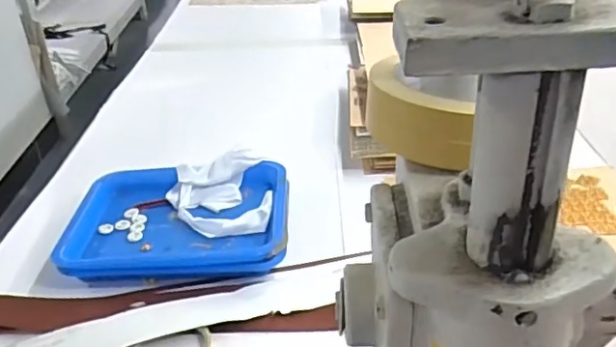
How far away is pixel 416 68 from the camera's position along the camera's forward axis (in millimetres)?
177

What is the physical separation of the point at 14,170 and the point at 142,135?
4.031ft

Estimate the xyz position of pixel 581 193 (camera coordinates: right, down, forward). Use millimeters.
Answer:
(390, 29, 826)

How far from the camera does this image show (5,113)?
6.557ft

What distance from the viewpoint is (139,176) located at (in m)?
0.85

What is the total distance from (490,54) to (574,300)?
101mm

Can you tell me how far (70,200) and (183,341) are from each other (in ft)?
1.18

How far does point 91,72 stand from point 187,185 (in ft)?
6.36

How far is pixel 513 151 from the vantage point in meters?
0.19

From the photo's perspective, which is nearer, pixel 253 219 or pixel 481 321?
pixel 481 321

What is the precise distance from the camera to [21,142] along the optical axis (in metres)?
2.12

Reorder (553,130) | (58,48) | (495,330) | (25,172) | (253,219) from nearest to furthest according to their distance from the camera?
(553,130) < (495,330) < (253,219) < (25,172) < (58,48)

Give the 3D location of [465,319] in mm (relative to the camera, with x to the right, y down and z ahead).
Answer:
(59, 55, 218)

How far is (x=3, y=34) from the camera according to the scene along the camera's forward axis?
6.560 ft

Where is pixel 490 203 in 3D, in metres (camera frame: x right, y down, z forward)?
(0.066, 0.011, 0.208)

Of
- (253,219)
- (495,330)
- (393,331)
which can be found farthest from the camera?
(253,219)

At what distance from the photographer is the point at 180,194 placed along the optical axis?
0.81 m

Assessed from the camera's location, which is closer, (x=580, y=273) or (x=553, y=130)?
(x=553, y=130)

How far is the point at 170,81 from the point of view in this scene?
1.24 meters

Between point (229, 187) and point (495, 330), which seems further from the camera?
point (229, 187)

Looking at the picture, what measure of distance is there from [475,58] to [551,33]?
0.075ft

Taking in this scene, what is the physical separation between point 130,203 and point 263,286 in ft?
0.89

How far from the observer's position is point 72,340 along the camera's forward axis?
25.03 inches
